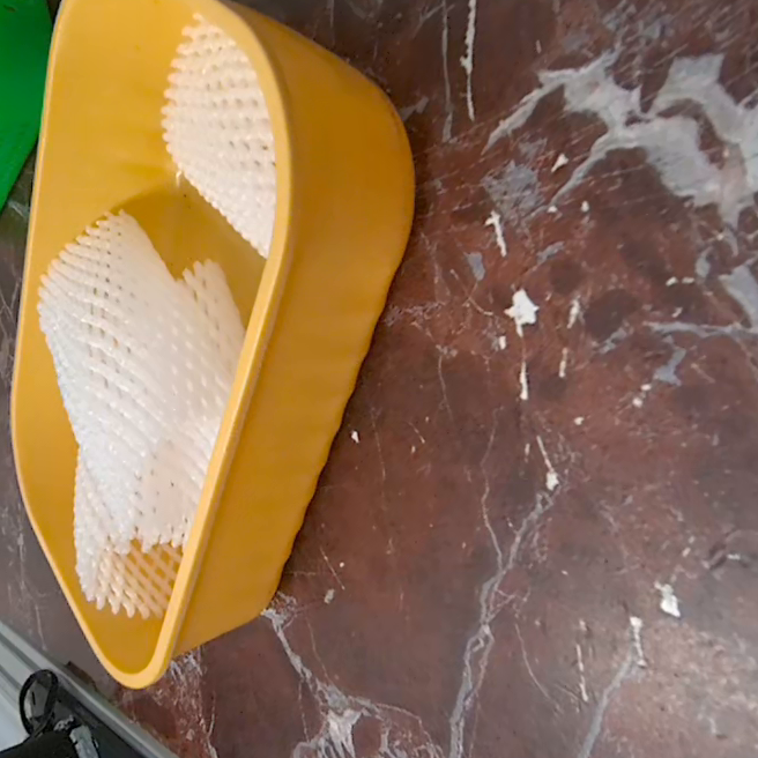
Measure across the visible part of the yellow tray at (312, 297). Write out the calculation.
Real size ≈ 20.6 cm
Edge pixels: (165, 667), (246, 9)
Size in the image = √((246 − 165)² + (667 − 9)²) = 663 px
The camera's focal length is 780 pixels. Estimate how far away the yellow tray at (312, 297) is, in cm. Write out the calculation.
Depth = focal length × real size ÷ size in the image = 780 × 20.6 ÷ 663 = 24.2 cm
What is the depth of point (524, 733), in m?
0.24
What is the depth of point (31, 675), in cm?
61.7
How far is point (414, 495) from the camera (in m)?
0.27
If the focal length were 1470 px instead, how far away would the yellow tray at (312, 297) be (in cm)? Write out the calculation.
Depth = focal length × real size ÷ size in the image = 1470 × 20.6 ÷ 663 = 45.7 cm
